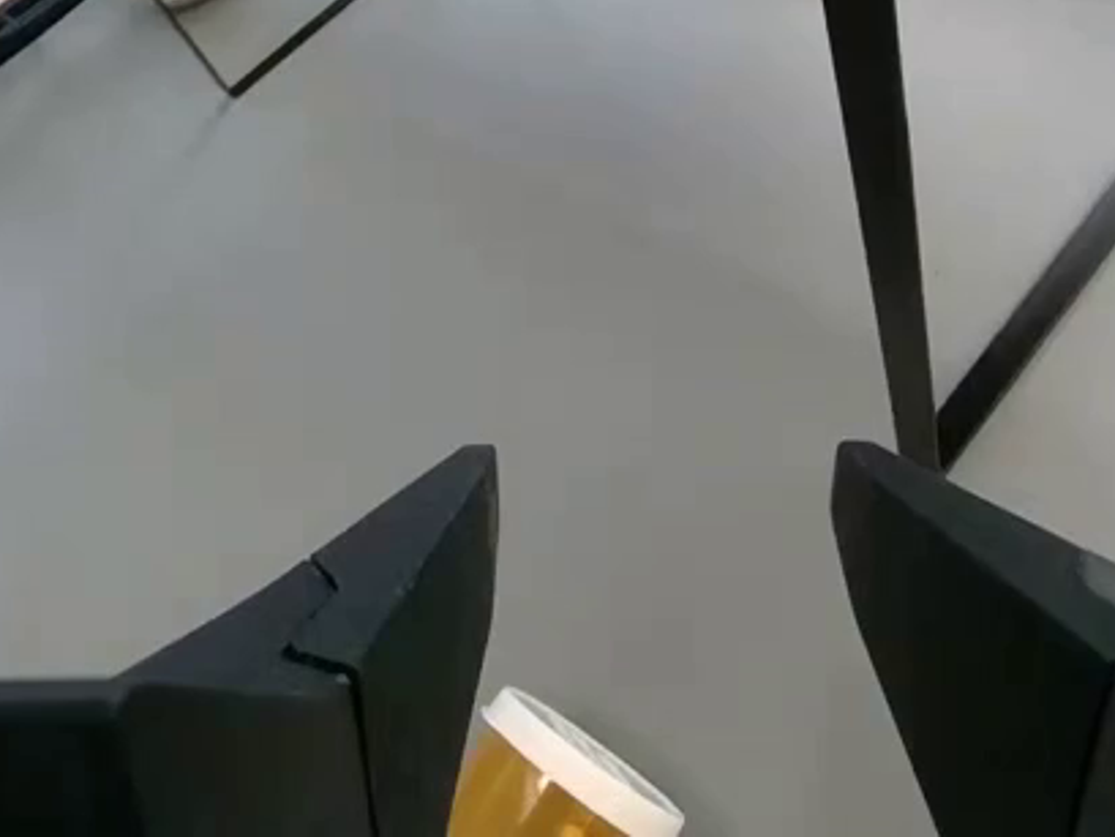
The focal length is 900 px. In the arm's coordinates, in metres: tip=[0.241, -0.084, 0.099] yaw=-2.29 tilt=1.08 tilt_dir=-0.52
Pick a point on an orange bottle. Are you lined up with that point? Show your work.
Orange bottle: pixel (552, 778)
Where the gripper would land, going straight down: (834, 746)
Offset right in the image ≈ -0.049 m
Offset up in the image ≈ -0.011 m
Image right, in the arm's axes = (cos(yaw), sin(yaw)) = (cos(-2.29), sin(-2.29)) = (-0.659, -0.752)
Image up, in the arm's axes = (-sin(yaw), cos(yaw)) = (0.752, -0.659)
Move = offset right × image right + offset up × image up = -0.049 × (-0.659, -0.752) + (-0.011) × (0.752, -0.659) = (0.024, 0.044) m
Goal = tip + move = (0.241, -0.084) + (0.024, 0.044) = (0.265, -0.040) m
Distance to move = √(0.024² + 0.044²) = 0.050 m
Lined up (within 0.02 m)? 0.050 ≥ 0.02, so no
